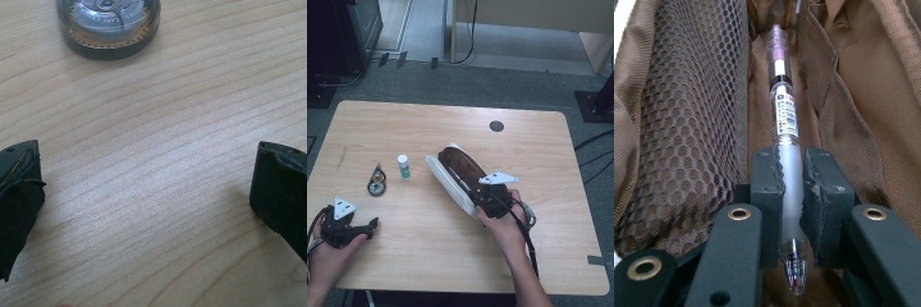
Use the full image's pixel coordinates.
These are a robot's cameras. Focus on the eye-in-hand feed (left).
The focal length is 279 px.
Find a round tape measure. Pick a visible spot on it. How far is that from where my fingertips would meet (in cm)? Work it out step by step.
Where the fingertips would meet: at (143, 158), depth ≈ 11.2 cm
Round tape measure: at (108, 25), depth ≈ 12.3 cm
Forward = object depth − fingertip depth = 12.3 − 11.2 = 1.1 cm
Right of the fingertips ≈ -1.5 cm
Down from the fingertips ≈ -5.9 cm
Distance = √(forward² + right² + down²) = √(1.1² + (-1.5)² + (-5.9)²) = 6.2 cm
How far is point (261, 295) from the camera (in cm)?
8.8
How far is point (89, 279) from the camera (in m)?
0.09
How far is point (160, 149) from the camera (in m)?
0.11
